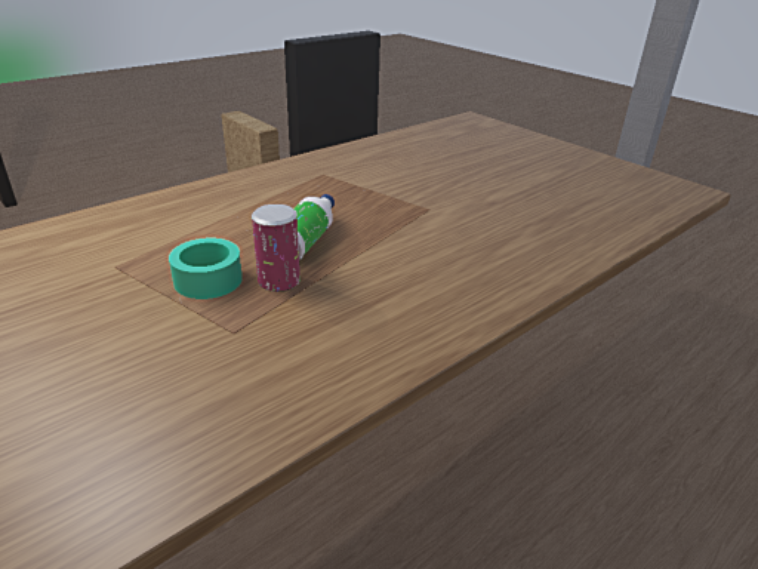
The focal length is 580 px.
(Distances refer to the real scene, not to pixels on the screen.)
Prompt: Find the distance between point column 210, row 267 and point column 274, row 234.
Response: Approximately 0.111 metres

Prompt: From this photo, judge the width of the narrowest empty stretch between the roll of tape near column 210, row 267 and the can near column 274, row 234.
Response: Approximately 0.026 metres

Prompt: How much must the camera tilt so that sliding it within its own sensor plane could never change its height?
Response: Approximately 57°

